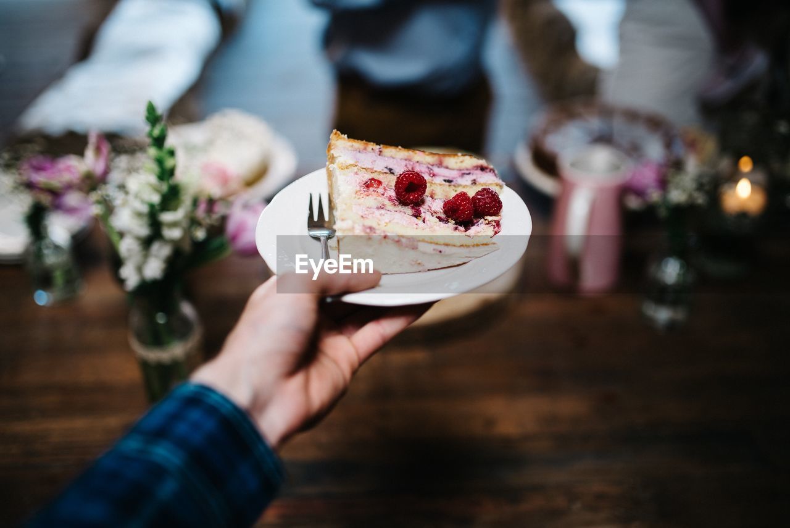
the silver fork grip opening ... 0.8 inches
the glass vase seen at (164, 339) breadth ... 2.9 inches
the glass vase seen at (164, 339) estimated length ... 4.0 inches
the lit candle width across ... 2.7 inches
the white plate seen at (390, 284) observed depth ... 25.8 inches
